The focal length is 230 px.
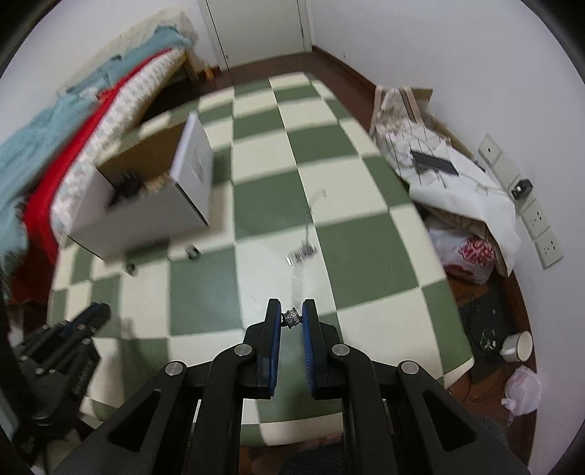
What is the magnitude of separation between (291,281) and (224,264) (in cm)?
6.4

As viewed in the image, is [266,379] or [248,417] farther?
[248,417]

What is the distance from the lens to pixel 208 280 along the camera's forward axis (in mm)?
197

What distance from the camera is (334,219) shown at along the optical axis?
0.208 metres

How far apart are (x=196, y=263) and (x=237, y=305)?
0.207 ft

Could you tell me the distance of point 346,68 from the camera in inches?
49.01

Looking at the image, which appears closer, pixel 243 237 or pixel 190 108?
pixel 243 237

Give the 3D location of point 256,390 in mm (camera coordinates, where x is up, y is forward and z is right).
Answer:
(-46, 62, -11)

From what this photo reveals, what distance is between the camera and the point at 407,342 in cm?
15.1

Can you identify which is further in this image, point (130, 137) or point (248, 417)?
point (130, 137)

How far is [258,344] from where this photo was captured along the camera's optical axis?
0.080 meters

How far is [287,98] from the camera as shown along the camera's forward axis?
32.8 centimetres

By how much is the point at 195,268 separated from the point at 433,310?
22.1 cm

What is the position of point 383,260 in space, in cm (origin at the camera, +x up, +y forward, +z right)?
(-1.0, 18.4, 8.0)

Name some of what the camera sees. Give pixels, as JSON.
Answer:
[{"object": "sparkling chain", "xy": [291, 317]}]

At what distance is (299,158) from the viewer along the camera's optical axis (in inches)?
9.88

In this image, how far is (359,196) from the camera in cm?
21.6

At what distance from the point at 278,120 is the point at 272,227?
0.619 ft
